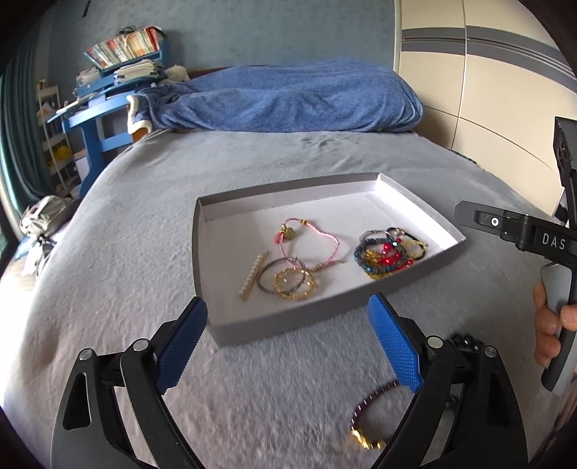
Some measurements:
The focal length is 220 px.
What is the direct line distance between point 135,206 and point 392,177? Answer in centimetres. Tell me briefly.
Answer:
From point 135,206 to point 392,177 it is 51.6 cm.
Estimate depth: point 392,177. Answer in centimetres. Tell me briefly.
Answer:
In this image, the depth of point 392,177 is roughly 44.1 cm.
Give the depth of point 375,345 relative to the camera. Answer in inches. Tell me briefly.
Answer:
From where the picture was taken, point 375,345 is about 6.0 in away.
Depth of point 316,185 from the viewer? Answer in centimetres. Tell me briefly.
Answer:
From the lens, point 316,185 is about 31.6 cm away.
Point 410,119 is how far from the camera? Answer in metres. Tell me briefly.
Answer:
Point 410,119 has a depth from the camera of 0.820 m.
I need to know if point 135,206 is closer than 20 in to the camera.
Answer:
Yes
